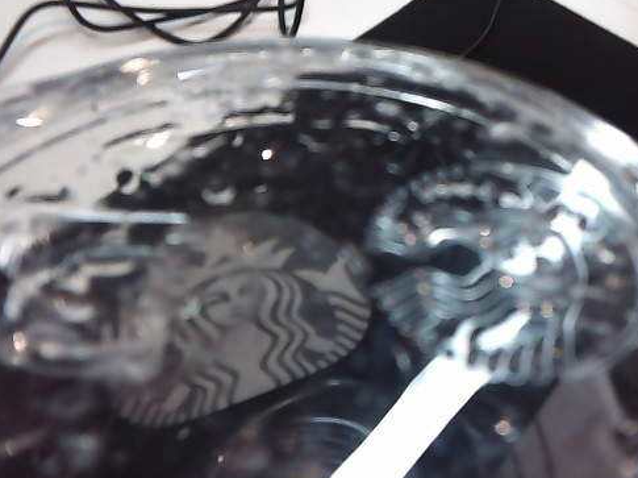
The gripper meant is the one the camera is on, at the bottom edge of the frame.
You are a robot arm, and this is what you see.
With respect to the gripper tips, the lateral displacement of the round logo at pixel (241, 320) is 0.03 m to the left.
The gripper's remaining advance to be level with the round logo at pixel (241, 320) is 0.08 m.
